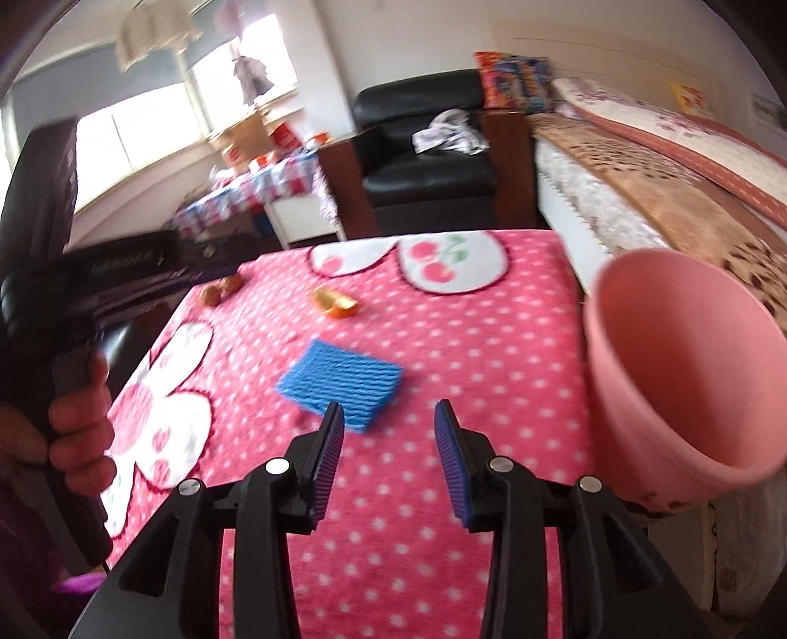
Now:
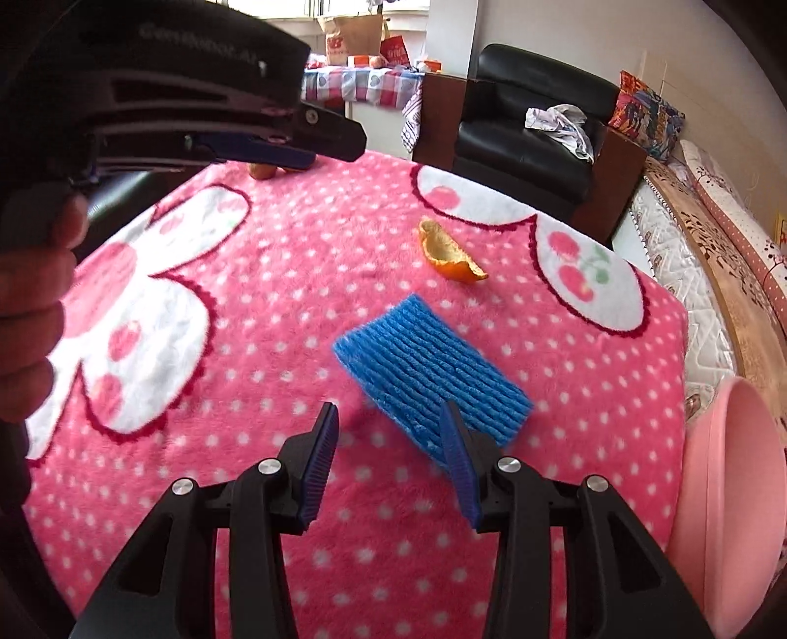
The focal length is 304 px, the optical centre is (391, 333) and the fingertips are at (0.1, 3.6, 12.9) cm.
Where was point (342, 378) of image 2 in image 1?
[288, 401]
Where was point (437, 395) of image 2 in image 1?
[336, 387]
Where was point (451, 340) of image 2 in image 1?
[341, 355]
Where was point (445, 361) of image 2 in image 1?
[339, 367]
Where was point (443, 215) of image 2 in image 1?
[333, 277]
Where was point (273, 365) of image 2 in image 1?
[251, 411]
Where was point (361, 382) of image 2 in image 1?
[294, 399]
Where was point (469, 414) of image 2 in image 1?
[359, 389]
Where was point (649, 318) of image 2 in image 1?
[511, 262]
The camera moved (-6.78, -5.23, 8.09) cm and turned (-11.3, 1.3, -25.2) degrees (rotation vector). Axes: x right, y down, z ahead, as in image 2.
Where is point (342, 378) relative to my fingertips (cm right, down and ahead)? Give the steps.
Same point in image 1: (288, 401)
Lens distortion: small
With the camera's turn undone = (288, 401) rotated by (11.3, -1.3, 25.2) degrees = (275, 291)
Shift in y = 291 − 378 = -87 px
Pixels from centre = 291 − 333 = -42 px
Depth = (focal length × move down − pixels from centre × move ahead) ÷ shift = (304 × (-5.23) − (-42) × 8.09) ÷ (-87) = (-1589.92 − (-339.78)) ÷ (-87) = -1250.14 ÷ (-87) = 14.4 cm
Right of the camera = (x − centre x) × depth ÷ focal length = (342 − 391) × 14.4 ÷ 304 = -2.3 cm
Down from the camera = (y − centre y) × depth ÷ focal length = (378 − 333) × 14.4 ÷ 304 = 2.1 cm
Offset = (right, down, depth) − fingertips = (-2.3, 2.1, 14.4) − (0.1, 3.6, 12.9) = (-2.4, -1.5, 1.5) cm
Between the fingers? no
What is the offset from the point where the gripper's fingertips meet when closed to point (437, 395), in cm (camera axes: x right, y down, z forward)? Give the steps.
Same point in image 1: (336, 387)
Lens distortion: small
With the camera's turn undone = (336, 387) rotated by (11.3, -1.3, 25.2) degrees = (325, 299)
Shift in x = 325 − 437 = -112 px
Pixels from centre = 325 − 391 = -66 px
Depth = (focal length × move right − pixels from centre × move ahead) ÷ shift = (304 × (-6.78) − (-66) × 8.09) ÷ (-112) = (-2061.12 − (-533.94)) ÷ (-112) = -1527.18 ÷ (-112) = 13.6 cm
Right of the camera = (x − centre x) × depth ÷ focal length = (437 − 391) × 13.6 ÷ 304 = 2.1 cm
Down from the camera = (y − centre y) × depth ÷ focal length = (395 − 333) × 13.6 ÷ 304 = 2.8 cm
Offset = (right, down, depth) − fingertips = (2.1, 2.8, 13.6) − (0.1, 3.6, 12.9) = (2.0, -0.8, 0.7) cm
Between the fingers? maybe
